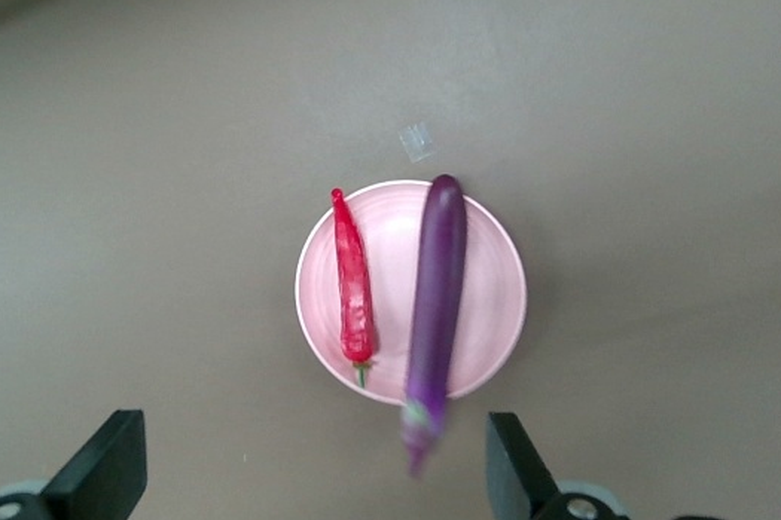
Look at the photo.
Set the gripper width for the long glossy purple eggplant @ column 444, row 234: how wide is it? It's about 1.4 in across.
need distance the long glossy purple eggplant @ column 444, row 234 to the pink plate @ column 387, row 208 Approximately 2.4 in.
Camera distance of the pink plate @ column 387, row 208? I'd estimate 19.7 in.
